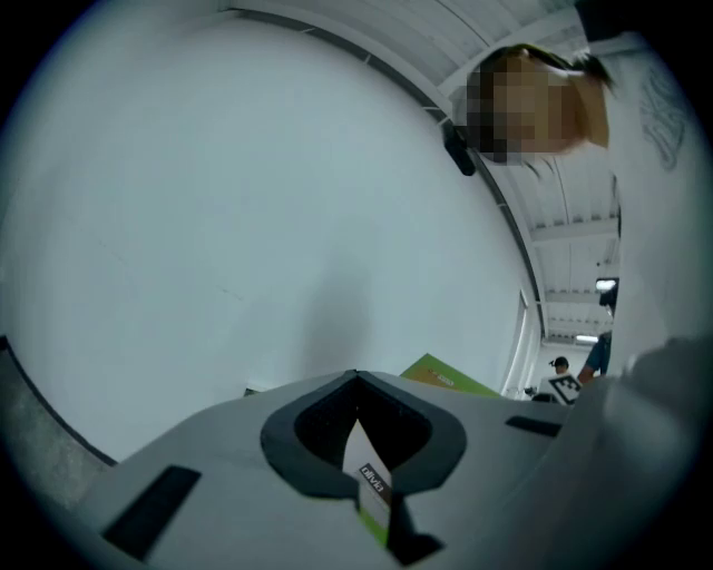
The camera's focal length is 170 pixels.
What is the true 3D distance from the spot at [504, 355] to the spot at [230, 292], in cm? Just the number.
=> 218.9
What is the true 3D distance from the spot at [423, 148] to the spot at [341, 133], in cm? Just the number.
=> 58.9
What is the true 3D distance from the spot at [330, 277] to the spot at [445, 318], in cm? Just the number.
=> 63.0
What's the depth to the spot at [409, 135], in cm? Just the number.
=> 78.5
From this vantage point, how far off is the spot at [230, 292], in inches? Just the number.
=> 15.4
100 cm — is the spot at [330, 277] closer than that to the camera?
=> yes
